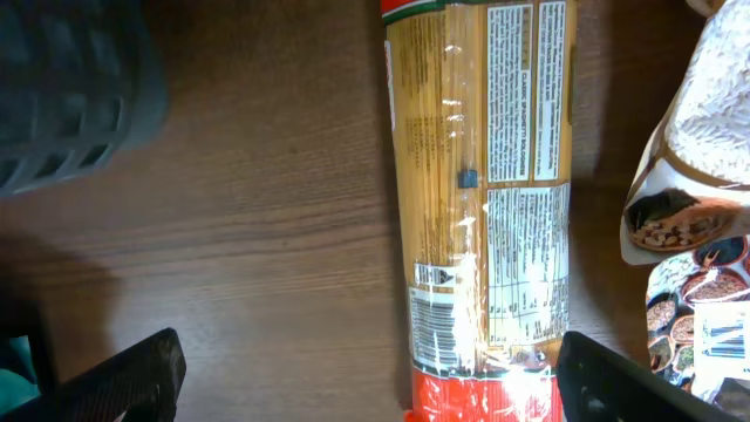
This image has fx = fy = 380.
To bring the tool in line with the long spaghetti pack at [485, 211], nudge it right.
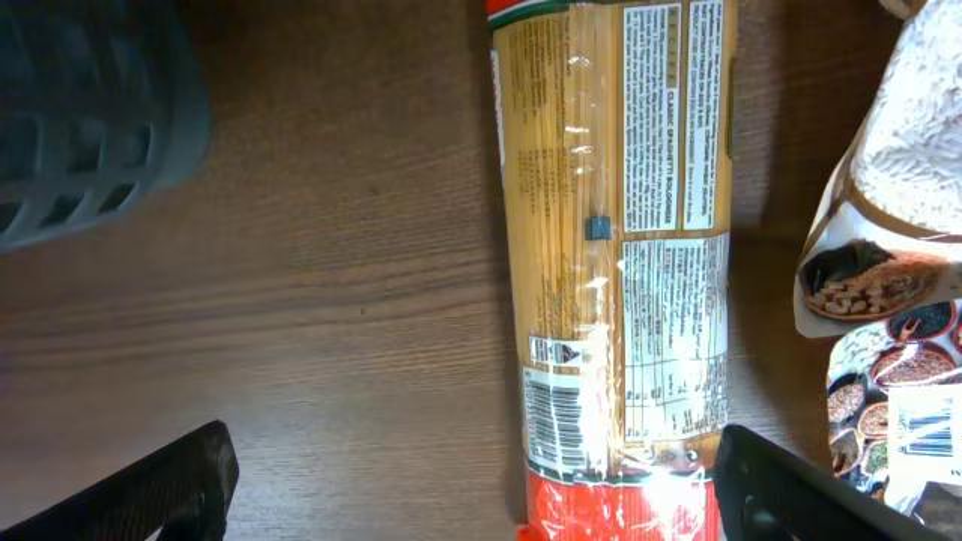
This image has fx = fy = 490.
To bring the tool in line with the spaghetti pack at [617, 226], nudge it right.
